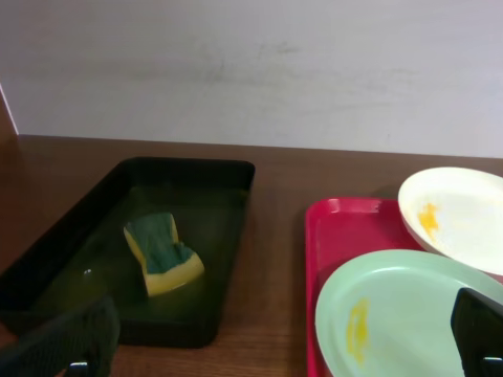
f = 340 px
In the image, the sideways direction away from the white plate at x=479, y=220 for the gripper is left.
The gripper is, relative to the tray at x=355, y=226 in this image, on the left.
